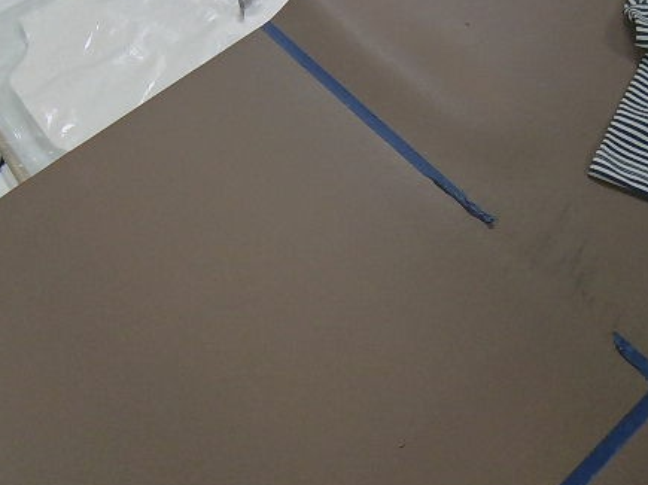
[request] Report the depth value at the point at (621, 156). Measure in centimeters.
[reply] 48.9
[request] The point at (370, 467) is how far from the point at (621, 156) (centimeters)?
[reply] 27.9
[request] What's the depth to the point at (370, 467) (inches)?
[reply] 16.4
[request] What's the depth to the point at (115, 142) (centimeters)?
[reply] 52.8
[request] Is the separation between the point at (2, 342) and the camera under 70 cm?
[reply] Yes.
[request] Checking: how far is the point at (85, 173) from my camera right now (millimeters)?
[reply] 517
